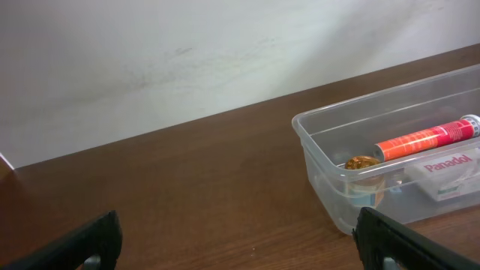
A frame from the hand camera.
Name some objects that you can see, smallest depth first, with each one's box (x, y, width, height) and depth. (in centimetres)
- clear plastic container: [292, 65, 188, 169], 23.7 cm
- white Panadol box: [405, 148, 75, 53], 24.0 cm

